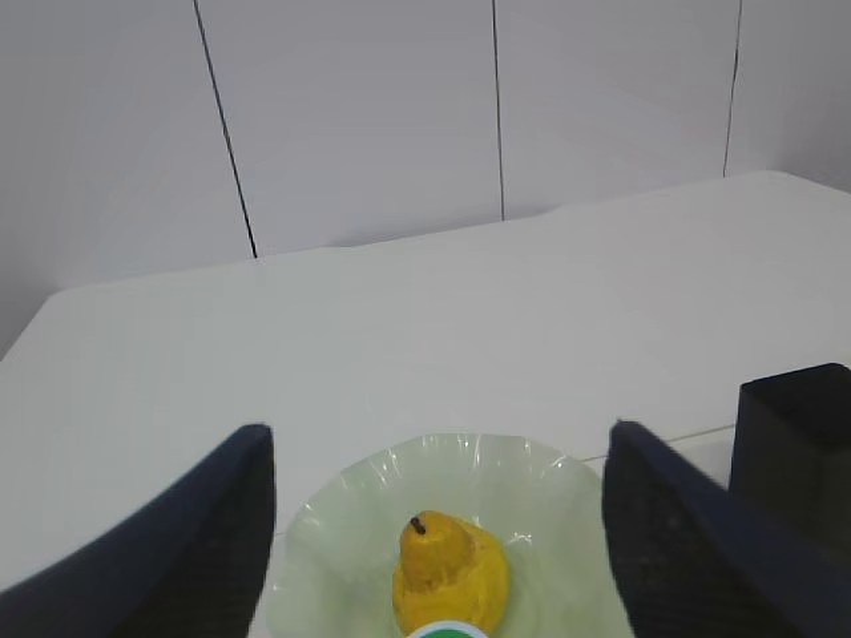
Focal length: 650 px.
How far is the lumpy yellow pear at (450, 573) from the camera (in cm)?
37.1
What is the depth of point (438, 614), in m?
0.353
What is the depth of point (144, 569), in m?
0.073
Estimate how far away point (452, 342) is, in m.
0.713
